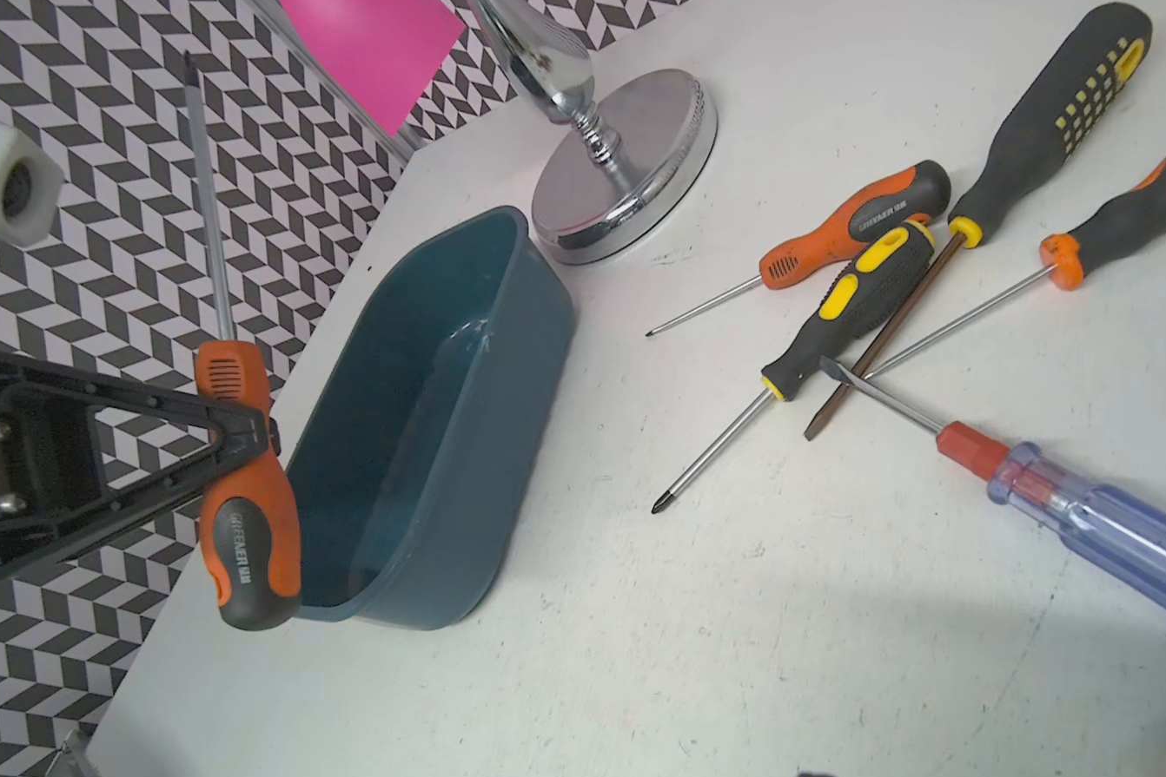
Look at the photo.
Considering only the image's vertical axis, the way the black-handled screwdriver @ <1092, 64> lies from the orange-handled screwdriver @ <913, 191> is up.
the on-screen vertical direction for getting the black-handled screwdriver @ <1092, 64> to the dark teal storage box @ <501, 306> is down
The horizontal direction the orange-handled screwdriver @ <913, 191> must move in the image to reach the dark teal storage box @ <501, 306> is left.
Moving the black-handled screwdriver @ <1092, 64> over to the dark teal storage box @ <501, 306> requires a horizontal shift in the frame to the left.
